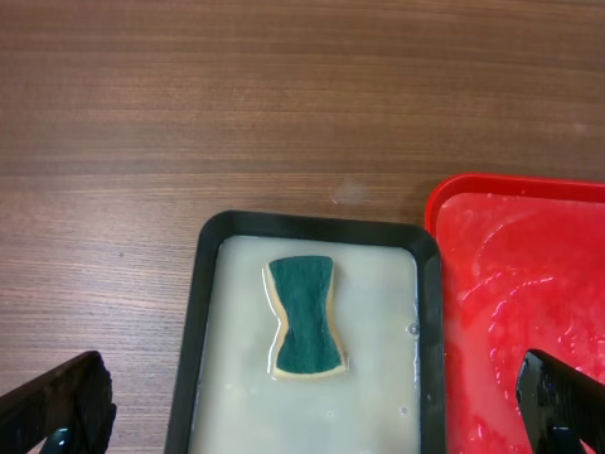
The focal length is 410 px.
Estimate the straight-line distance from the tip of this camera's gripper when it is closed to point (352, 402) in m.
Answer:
0.240

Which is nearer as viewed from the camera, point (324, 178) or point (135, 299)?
point (135, 299)

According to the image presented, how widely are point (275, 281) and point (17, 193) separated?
0.833ft

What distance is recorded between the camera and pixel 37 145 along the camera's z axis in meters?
0.390

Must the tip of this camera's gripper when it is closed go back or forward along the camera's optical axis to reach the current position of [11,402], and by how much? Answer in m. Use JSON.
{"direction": "back", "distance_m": 0.025}

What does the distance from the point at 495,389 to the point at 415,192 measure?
0.177 metres

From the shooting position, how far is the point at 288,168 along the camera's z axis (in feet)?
1.259

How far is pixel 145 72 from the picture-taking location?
0.422 meters

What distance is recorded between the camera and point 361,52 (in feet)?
1.419

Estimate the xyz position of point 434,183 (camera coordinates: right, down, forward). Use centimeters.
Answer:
(12.4, -4.1, 38.0)

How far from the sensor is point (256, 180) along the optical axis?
37.9 cm

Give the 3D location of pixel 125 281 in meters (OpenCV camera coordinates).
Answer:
(-0.148, 0.046, 0.345)

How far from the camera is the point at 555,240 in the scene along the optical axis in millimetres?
357

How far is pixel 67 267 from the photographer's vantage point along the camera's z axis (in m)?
0.349

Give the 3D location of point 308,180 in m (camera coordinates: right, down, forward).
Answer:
(0.006, -0.043, 0.380)

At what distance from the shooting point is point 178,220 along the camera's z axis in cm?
36.5

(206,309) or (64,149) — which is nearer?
(206,309)

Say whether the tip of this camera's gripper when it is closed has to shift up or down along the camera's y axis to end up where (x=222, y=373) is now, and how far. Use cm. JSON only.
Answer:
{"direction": "down", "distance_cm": 7.9}

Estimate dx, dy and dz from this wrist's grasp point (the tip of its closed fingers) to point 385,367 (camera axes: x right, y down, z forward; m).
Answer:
(0.063, 0.077, 0.224)

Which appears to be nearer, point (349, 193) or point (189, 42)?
point (349, 193)

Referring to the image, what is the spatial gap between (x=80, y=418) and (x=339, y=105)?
0.370 meters

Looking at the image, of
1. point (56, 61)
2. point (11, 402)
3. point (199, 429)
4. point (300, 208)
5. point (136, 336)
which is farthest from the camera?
point (56, 61)

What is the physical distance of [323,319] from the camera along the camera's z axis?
1.004 feet

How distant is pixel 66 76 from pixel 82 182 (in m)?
0.126

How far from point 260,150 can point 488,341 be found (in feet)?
0.854

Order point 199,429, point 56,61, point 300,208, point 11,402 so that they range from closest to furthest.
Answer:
point 11,402 < point 199,429 < point 300,208 < point 56,61
